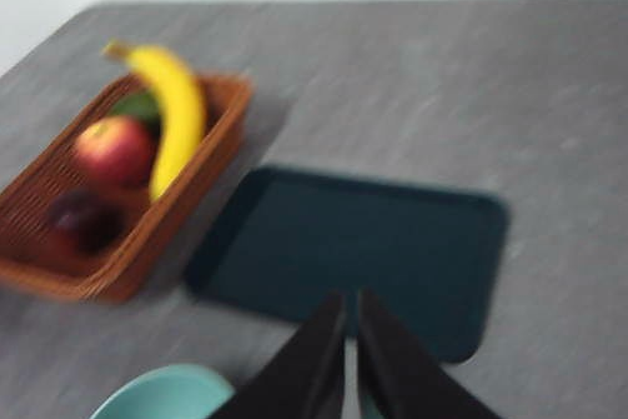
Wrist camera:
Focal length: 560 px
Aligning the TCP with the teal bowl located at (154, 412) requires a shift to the left.
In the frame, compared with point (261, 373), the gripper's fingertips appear higher.
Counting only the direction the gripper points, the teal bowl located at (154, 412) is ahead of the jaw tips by 20.6 centimeters.
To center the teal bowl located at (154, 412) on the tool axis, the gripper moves 13.7 centimeters to the left and 22.8 centimeters down.
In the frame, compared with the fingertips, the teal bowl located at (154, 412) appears lower.
